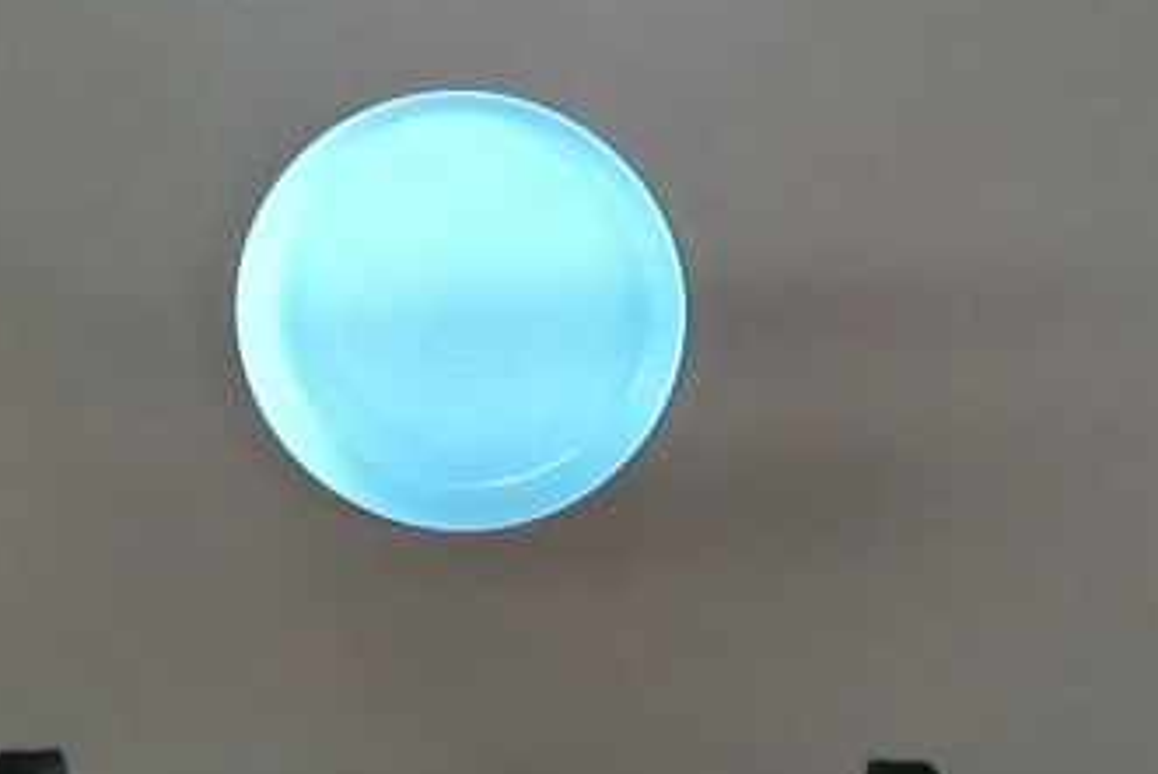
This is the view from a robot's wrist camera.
Does the blue plate @ (460, 306) measure less than 10 centimetres from side to side?
(1) Yes (2) No
(2) No

How far into the scene is the blue plate @ (460, 306), counting from the camera?
(1) 121 centimetres (2) 57 centimetres
(2) 57 centimetres

